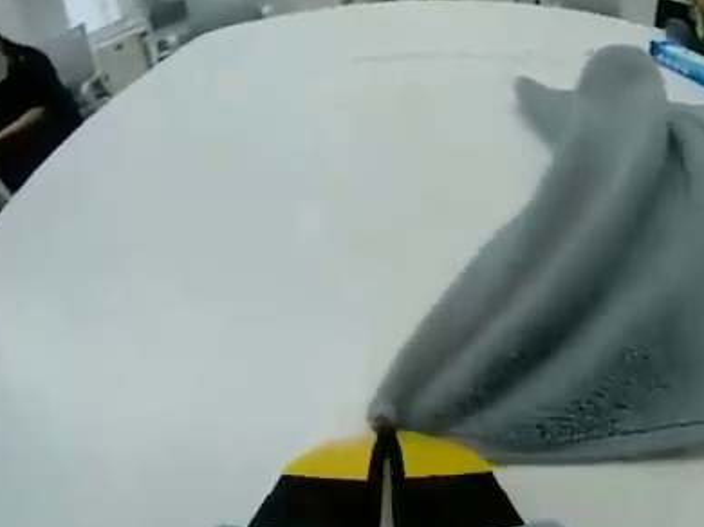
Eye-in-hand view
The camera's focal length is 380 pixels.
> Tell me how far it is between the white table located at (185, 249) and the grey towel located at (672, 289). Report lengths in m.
0.250 metres.
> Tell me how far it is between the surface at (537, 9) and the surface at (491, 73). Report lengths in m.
0.647 metres.
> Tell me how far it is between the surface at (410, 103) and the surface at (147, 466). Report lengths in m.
0.315 metres.
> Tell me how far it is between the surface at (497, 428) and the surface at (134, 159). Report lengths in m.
0.370 metres.
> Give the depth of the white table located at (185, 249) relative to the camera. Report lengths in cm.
21.0 centimetres.
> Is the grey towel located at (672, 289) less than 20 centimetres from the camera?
Yep.
